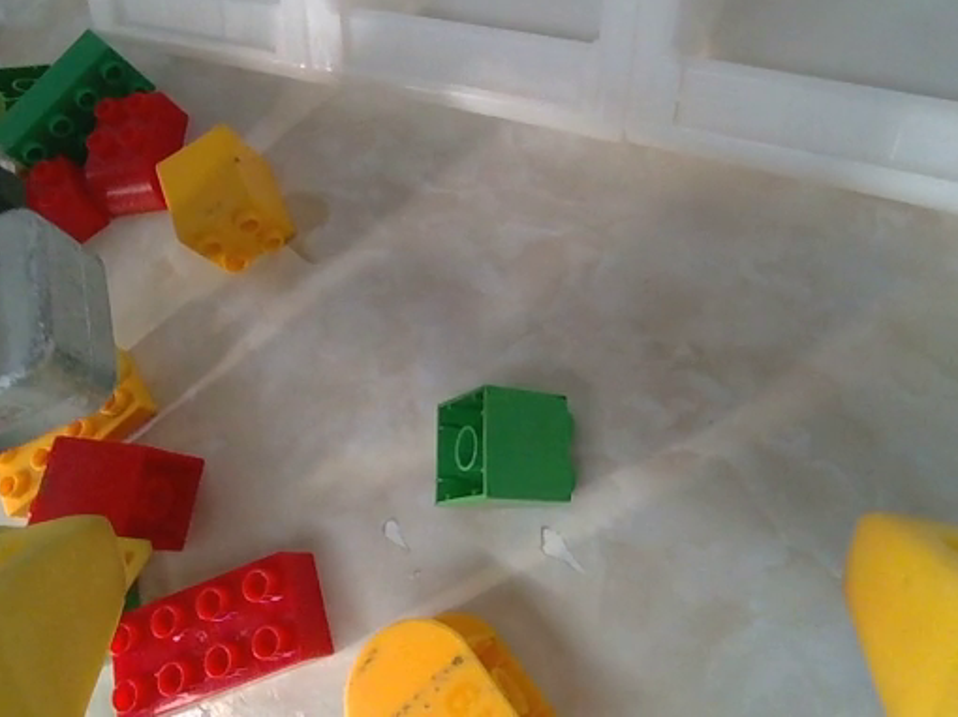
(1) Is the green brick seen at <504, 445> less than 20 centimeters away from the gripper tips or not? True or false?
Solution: true
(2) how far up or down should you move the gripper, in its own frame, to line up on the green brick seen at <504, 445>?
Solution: down by 6.1 centimeters
